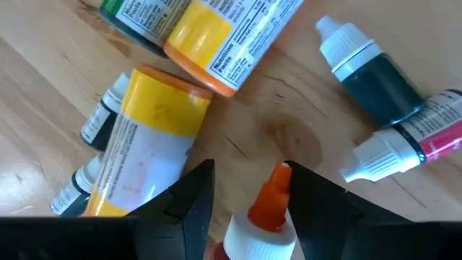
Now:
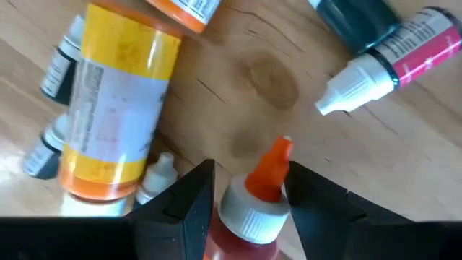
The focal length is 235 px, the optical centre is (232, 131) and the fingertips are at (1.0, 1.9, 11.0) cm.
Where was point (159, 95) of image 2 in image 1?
[185, 150]
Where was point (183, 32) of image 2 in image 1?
[214, 95]
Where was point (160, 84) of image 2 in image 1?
[187, 140]
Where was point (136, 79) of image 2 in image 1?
[165, 136]
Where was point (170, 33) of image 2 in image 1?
[202, 96]
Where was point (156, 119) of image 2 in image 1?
[180, 171]
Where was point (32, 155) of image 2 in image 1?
[61, 194]
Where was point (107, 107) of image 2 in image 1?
[136, 160]
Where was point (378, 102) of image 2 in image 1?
[406, 174]
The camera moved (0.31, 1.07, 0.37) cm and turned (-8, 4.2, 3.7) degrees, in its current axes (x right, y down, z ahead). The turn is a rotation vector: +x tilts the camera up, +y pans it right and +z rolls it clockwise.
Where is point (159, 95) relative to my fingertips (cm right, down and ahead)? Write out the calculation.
In image 1: (185, 150)
Lens distortion: small
With the camera's turn undone = (185, 150) rotated by (8, -4.2, -3.7) degrees = (167, 121)
Parallax in y = 121 - 95 = 26 px
Pixels from centre = 121 - 131 = -10 px
Depth = (focal length * move down - pixels from centre * move ahead) / parallax = (235 * 1.07 - (-10) * 0.37) / 26 = (251.45 - (-3.7)) / 26 = 255.15 / 26 = 9.8 cm
Right of the camera = (x - centre x) * depth / focal length = (159 - 232) * 9.8 / 235 = -3.0 cm
Down from the camera = (y - centre y) * depth / focal length = (95 - 131) * 9.8 / 235 = -1.5 cm
From the fingertips = (right, down, depth) - fingertips = (-3.0, -1.5, 9.8) - (1.0, 1.9, 11.0) = (-4.0, -3.4, -1.2) cm
Between the fingers? no
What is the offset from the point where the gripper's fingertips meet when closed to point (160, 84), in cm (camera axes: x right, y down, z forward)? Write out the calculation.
In image 1: (187, 140)
Lens distortion: small
With the camera's turn undone = (187, 140) rotated by (8, -4.2, -3.7) degrees = (168, 111)
Parallax in y = 111 - 84 = 27 px
Pixels from centre = 111 - 131 = -20 px
Depth = (focal length * move down - pixels from centre * move ahead) / parallax = (235 * 1.07 - (-20) * 0.37) / 27 = (251.45 - (-7.4)) / 27 = 258.85 / 27 = 9.6 cm
Right of the camera = (x - centre x) * depth / focal length = (160 - 232) * 9.6 / 235 = -2.9 cm
Down from the camera = (y - centre y) * depth / focal length = (84 - 131) * 9.6 / 235 = -1.9 cm
From the fingertips = (right, down, depth) - fingertips = (-2.9, -1.9, 9.6) - (1.0, 1.9, 11.0) = (-3.9, -3.8, -1.4) cm
Between the fingers? no
